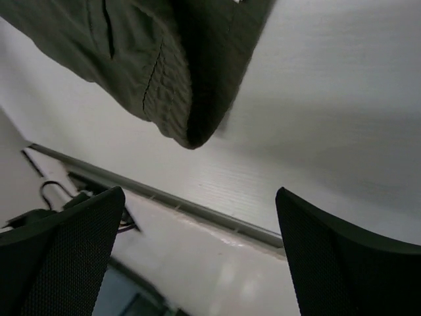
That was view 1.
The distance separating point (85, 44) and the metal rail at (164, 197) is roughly twenty-one centimetres.
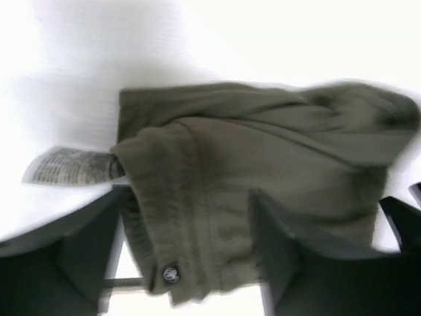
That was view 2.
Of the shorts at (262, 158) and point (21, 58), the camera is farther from the shorts at (262, 158).
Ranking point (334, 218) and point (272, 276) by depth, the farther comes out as point (334, 218).
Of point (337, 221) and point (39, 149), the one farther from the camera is point (337, 221).
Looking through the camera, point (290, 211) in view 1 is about twelve centimetres away.
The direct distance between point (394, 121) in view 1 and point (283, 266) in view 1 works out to nineteen centimetres.
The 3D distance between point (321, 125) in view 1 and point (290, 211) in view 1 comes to six centimetres.
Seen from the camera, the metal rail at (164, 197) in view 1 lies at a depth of thirty-five centimetres.
